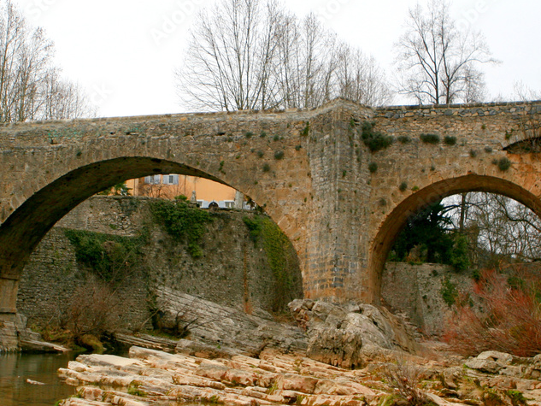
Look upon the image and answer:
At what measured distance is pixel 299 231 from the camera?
16530 millimetres

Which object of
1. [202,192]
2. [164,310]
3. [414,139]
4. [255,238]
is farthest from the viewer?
[202,192]

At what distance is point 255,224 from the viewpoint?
30074 millimetres

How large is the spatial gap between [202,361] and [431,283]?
58.9 feet

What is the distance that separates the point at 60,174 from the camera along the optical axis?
18.2 m

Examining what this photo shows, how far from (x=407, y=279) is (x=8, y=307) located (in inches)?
621

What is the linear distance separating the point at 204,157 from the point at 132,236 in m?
11.0

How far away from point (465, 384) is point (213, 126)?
29.0 feet

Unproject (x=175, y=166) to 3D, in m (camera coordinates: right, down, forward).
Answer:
(-2.32, -0.90, 18.08)

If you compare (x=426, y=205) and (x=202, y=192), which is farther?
(x=202, y=192)

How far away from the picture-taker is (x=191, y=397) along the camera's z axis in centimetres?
1036

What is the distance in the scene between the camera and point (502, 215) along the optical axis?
27.7m

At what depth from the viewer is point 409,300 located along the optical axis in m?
29.8

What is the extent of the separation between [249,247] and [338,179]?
1421 centimetres

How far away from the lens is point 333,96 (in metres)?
32.2

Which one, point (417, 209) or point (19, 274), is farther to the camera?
point (19, 274)

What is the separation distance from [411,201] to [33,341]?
37.6ft

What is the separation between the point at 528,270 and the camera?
66.5ft

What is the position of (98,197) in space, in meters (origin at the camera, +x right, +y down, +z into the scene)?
(-6.48, -0.19, 27.85)

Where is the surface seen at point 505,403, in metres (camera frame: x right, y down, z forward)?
(3.01, 2.56, 9.69)

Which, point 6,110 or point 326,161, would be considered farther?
point 6,110

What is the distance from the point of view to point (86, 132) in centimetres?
1812

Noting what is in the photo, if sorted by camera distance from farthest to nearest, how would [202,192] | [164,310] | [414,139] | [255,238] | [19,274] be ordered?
[202,192] > [255,238] > [164,310] > [19,274] > [414,139]
